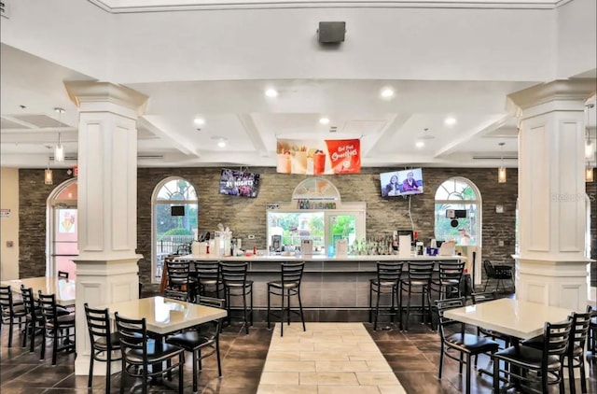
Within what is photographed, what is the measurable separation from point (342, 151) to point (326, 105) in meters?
2.43

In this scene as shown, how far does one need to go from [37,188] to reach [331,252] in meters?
8.06

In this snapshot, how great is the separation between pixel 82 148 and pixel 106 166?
1.04ft

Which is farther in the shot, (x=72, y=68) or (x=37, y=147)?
(x=37, y=147)

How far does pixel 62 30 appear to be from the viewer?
3.56 metres

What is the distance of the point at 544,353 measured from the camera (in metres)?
3.11

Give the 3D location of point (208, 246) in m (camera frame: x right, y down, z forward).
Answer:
(-1.67, 0.93, 7.14)

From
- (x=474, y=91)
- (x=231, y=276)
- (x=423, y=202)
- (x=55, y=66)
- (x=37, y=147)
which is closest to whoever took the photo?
(x=55, y=66)

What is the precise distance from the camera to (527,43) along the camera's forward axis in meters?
3.92

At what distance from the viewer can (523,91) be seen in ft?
13.6

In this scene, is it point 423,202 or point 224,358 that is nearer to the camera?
point 224,358

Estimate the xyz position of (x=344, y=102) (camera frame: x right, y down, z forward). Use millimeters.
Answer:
(547, -1122, 4562)

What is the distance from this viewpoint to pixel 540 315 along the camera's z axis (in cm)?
363

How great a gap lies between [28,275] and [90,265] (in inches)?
303

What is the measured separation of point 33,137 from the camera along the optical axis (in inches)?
284

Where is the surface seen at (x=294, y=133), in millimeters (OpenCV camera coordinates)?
(-80, -1197, 7316)

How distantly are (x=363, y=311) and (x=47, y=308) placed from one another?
464 centimetres

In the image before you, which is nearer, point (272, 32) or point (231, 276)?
point (272, 32)

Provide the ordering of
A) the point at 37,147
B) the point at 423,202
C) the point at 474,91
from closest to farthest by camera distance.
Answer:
the point at 474,91 < the point at 37,147 < the point at 423,202

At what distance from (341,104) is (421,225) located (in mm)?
6267

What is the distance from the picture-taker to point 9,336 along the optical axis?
5203 mm

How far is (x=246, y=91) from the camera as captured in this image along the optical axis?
423 centimetres

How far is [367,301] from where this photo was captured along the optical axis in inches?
261
